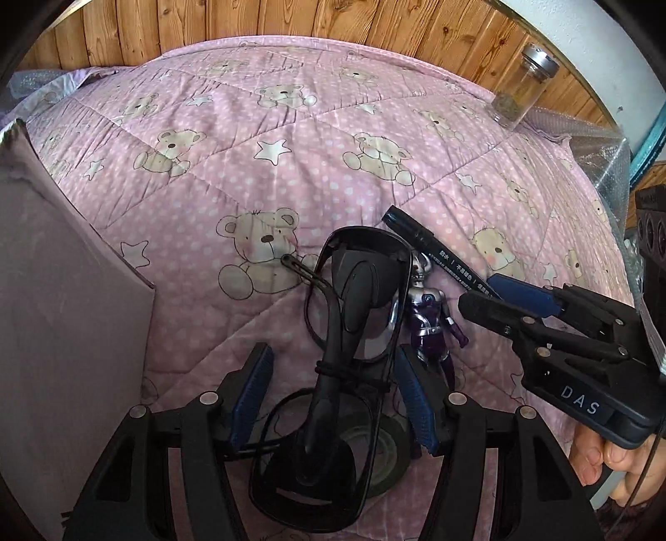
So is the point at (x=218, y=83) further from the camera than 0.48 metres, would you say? no
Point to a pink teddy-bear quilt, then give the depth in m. (x=291, y=137), 0.181 metres
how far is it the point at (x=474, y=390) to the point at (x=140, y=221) roughly 0.242 metres
